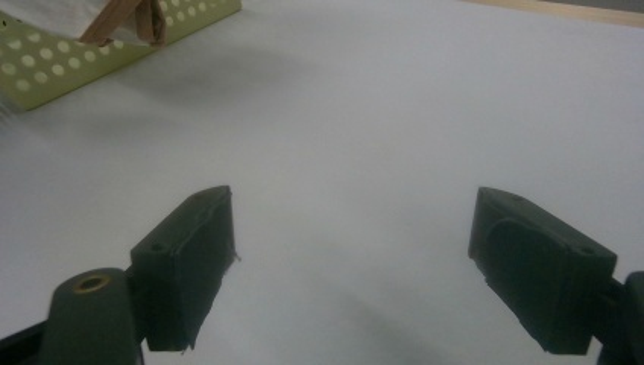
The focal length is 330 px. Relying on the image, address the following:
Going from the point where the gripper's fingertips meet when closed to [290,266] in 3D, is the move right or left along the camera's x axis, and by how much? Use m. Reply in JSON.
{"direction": "left", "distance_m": 0.024}

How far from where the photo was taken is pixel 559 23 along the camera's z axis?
31.9 cm

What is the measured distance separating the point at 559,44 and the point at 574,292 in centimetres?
31.6

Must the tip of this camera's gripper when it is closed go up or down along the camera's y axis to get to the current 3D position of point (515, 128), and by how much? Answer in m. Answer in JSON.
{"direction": "up", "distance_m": 0.043}

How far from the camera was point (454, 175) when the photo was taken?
0.198m

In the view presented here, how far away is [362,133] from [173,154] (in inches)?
5.33

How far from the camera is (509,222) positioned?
0.077 metres

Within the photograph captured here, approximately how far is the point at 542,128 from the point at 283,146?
17.5 centimetres

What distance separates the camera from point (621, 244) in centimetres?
15.8

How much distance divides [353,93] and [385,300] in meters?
0.172

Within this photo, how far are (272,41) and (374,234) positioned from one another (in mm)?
262

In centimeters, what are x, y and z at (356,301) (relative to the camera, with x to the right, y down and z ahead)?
(1.6, 5.5, 15.1)

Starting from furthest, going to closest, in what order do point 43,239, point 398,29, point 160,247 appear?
point 398,29 → point 43,239 → point 160,247

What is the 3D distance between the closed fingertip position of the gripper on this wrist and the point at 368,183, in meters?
0.090

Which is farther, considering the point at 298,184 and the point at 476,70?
the point at 476,70

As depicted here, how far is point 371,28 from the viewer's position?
0.349 m

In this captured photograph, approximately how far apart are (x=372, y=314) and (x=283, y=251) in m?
0.055

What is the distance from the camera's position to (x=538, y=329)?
0.070 m

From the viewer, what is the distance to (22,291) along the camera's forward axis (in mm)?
171

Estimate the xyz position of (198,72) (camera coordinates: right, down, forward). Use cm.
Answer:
(-11.9, -10.6, 31.8)

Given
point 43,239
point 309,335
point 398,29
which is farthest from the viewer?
point 398,29

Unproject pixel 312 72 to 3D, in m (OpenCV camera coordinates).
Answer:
(-0.008, -0.099, 0.298)

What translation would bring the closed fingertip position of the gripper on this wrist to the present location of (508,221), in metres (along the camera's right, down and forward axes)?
(0.035, 0.003, -0.035)

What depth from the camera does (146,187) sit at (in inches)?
8.48

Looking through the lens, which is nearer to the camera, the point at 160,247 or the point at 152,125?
the point at 160,247

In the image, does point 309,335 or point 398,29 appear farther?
point 398,29

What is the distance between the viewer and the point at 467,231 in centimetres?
17.1
